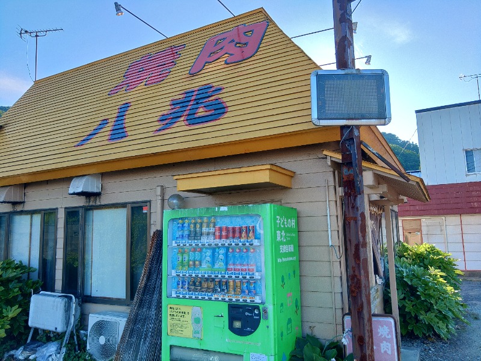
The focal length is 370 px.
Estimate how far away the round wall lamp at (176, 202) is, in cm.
647.7
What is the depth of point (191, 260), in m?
5.141
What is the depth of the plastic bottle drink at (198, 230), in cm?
514.1
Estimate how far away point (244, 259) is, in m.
4.773
